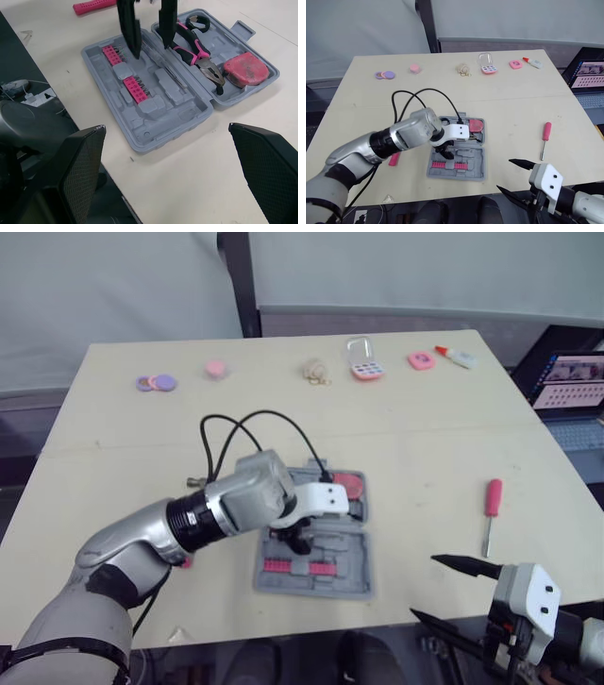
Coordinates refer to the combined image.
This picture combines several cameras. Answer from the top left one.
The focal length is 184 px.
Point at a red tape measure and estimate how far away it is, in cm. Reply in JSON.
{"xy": [244, 69], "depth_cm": 27.6}
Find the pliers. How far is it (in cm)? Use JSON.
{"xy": [195, 49], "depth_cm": 30.4}
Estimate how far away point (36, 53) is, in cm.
32.2
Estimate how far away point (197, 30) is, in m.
0.331
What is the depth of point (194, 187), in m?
0.214
